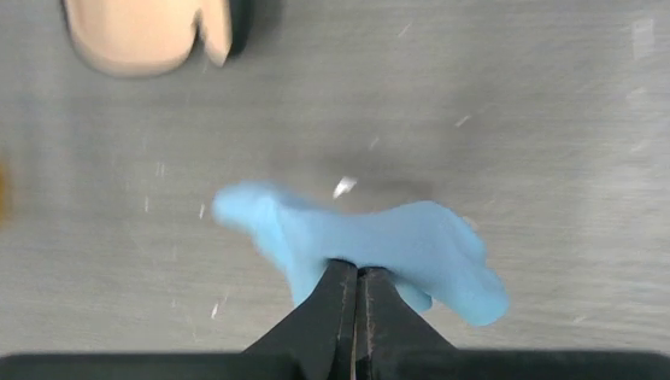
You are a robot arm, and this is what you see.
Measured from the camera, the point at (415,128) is 254 millimeters away.
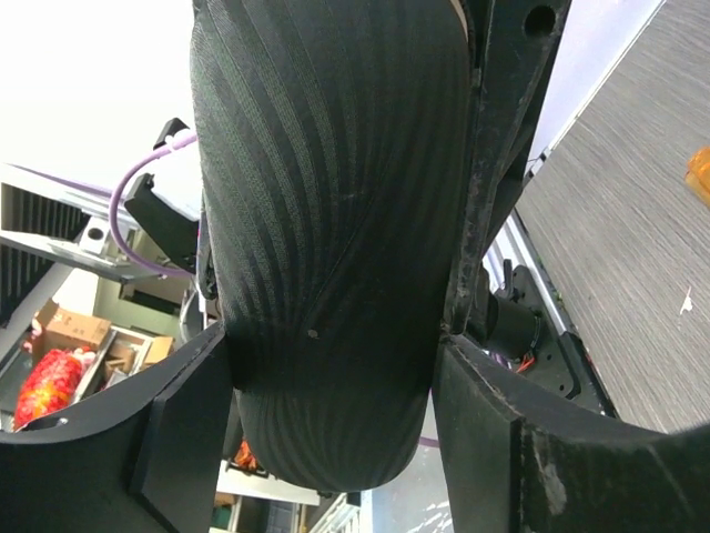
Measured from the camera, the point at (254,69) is 94 millimeters away.
